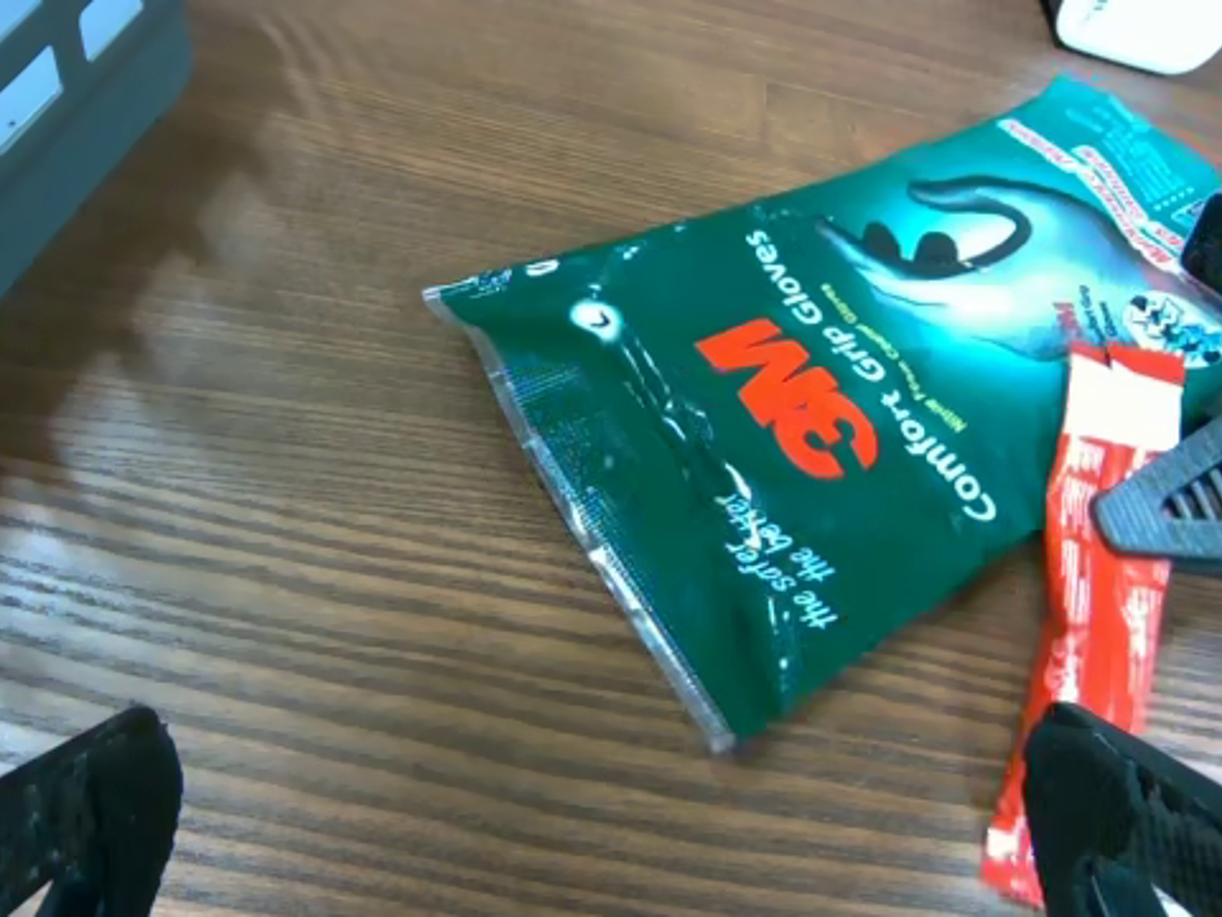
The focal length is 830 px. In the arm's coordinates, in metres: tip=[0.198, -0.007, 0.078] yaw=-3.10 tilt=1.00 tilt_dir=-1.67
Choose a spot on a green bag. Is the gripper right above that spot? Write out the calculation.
Green bag: at (775, 368)
Where the gripper would land: (504, 836)
Gap right in the picture ~ 0.066 m
Gap up in the picture ~ 0.121 m
Picture right, in the arm's axes = (cos(yaw), sin(yaw)) = (cos(-3.10), sin(-3.10)) = (-0.999, -0.042)
Picture up, in the arm's axes = (-sin(yaw), cos(yaw)) = (0.042, -0.999)
Move = gap right * picture right + gap up * picture up = 0.066 * (-0.999, -0.042) + 0.121 * (0.042, -0.999) = (-0.061, -0.124) m
Goal = tip + move = (0.198, -0.007) + (-0.061, -0.124) = (0.137, -0.131) m
Distance to move = sqrt((-0.061)**2 + (-0.124)**2) = 0.138 m
Lined up (within 0.02 m)? 0.138 >= 0.02, so no
